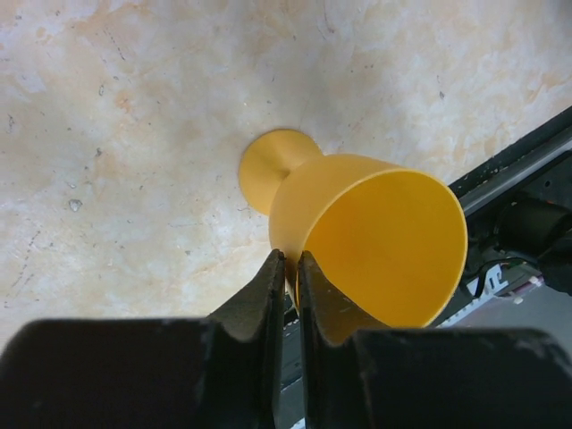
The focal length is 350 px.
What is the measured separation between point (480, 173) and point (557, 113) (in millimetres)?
103

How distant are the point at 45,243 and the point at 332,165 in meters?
0.229

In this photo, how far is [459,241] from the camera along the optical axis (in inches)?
6.21

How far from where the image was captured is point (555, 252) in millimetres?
285

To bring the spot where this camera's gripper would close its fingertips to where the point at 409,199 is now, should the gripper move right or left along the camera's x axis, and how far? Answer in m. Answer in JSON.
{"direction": "right", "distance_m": 0.059}

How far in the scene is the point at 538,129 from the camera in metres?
0.357

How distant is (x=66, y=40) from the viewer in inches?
8.83

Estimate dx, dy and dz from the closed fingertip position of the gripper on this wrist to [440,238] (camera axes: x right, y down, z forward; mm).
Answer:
(71, -8, 18)

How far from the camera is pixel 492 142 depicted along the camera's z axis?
13.56 inches

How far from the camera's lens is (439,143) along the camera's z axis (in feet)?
1.075

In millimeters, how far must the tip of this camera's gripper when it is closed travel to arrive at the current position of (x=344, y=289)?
53

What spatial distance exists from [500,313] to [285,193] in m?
0.391

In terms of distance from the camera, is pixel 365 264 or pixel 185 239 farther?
pixel 185 239

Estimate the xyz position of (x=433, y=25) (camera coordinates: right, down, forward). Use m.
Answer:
(0.121, -0.160, 0.291)

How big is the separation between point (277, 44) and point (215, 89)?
0.058 m

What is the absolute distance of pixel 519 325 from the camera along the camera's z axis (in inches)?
17.81

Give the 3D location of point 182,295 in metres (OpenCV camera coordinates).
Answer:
(-0.094, 0.070, 0.303)

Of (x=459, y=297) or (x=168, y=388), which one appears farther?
(x=459, y=297)

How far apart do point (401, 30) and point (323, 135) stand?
0.106 meters

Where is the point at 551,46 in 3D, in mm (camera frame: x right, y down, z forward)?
(249, -161, 330)

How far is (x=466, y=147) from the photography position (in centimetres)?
33.8

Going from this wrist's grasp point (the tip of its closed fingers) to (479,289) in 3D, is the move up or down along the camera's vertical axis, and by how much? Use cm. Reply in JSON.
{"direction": "down", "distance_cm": 6.5}

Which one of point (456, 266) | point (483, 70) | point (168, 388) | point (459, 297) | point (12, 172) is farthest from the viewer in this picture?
point (459, 297)

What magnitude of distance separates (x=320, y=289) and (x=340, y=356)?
5.8cm

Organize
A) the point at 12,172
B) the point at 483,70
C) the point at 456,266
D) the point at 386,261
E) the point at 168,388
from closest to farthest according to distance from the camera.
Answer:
1. the point at 168,388
2. the point at 456,266
3. the point at 386,261
4. the point at 12,172
5. the point at 483,70

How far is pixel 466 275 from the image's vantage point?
15.00 inches
